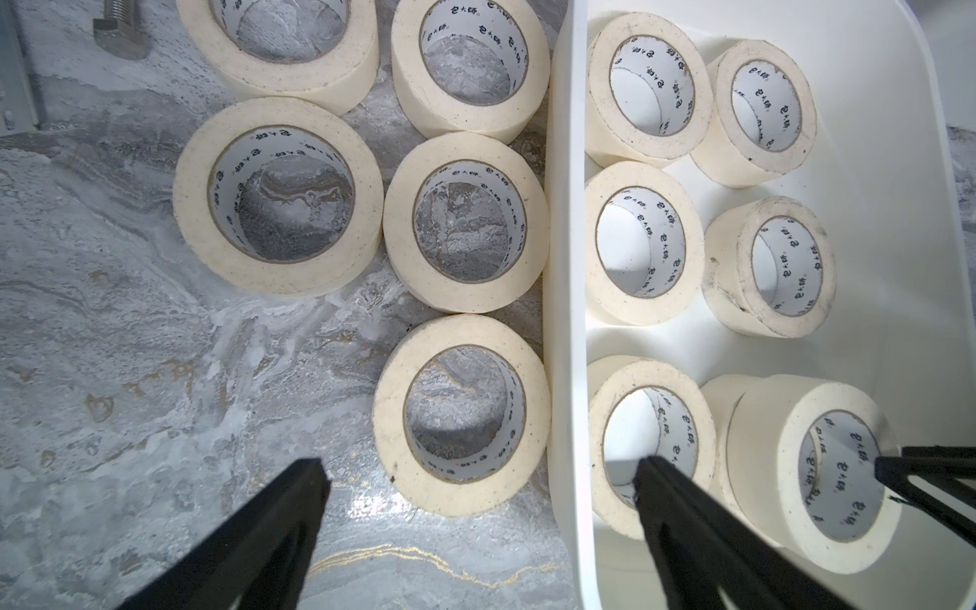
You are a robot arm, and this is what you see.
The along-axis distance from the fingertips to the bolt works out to 7 in.
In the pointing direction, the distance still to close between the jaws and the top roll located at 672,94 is 11 in.
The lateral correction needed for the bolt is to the left.
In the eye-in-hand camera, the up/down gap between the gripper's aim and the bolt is 5 in up.
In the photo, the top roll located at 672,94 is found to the right of the gripper.
